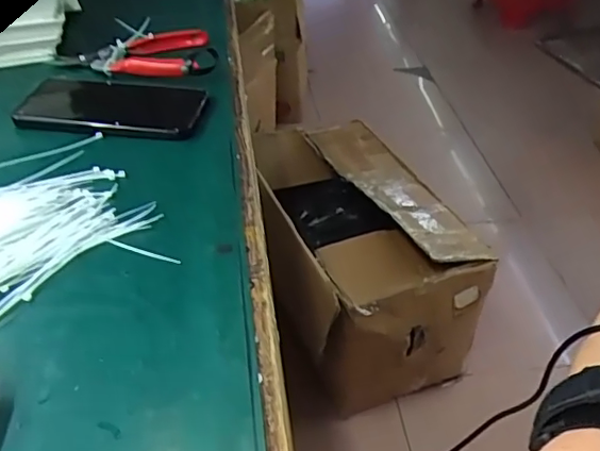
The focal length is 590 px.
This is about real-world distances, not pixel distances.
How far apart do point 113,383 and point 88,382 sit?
0.044 ft

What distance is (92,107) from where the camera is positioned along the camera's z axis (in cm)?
66.4

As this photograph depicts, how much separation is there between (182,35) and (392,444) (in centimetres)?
86.0

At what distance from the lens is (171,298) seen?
354 mm

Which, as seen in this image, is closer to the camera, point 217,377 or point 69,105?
point 217,377

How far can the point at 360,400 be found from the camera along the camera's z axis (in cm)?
111.8

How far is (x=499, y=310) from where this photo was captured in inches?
69.34

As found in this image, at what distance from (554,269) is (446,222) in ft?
2.593

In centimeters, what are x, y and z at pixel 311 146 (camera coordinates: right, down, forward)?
(2.5, -17.4, 130.5)

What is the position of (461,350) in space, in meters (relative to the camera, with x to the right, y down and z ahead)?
(0.315, 0.244, 1.158)

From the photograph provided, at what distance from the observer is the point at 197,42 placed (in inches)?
24.70

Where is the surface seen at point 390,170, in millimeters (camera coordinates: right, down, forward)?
(194, -117, 1263)

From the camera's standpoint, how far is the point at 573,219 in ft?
5.779

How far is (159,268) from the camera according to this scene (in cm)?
37.3

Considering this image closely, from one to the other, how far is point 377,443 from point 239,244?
861 mm

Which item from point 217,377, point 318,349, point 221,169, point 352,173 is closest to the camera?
point 217,377

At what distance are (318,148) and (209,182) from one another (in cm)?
89.5

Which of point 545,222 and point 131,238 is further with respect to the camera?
point 545,222

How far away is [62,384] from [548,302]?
168.5 cm

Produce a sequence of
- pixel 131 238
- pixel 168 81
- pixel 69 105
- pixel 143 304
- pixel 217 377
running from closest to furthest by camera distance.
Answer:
pixel 217 377 → pixel 143 304 → pixel 131 238 → pixel 168 81 → pixel 69 105

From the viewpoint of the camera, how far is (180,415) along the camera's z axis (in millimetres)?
295

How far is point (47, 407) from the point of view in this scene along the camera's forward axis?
11.74 inches

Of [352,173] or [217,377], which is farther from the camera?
[352,173]
